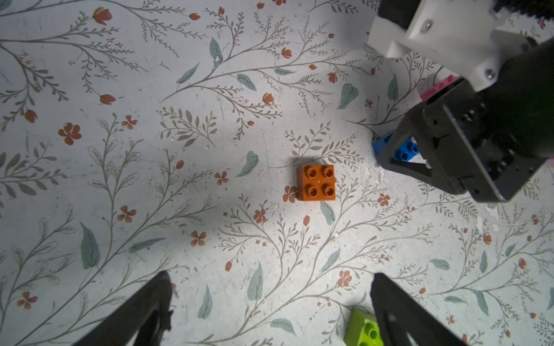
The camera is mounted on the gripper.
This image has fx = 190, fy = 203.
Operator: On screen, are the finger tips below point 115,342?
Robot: No
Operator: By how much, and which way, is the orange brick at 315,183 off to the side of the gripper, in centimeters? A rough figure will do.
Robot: 4 cm to the right
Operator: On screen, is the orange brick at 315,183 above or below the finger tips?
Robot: Above
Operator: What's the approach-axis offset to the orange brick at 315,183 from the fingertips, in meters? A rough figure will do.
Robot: Roughly 0.09 m
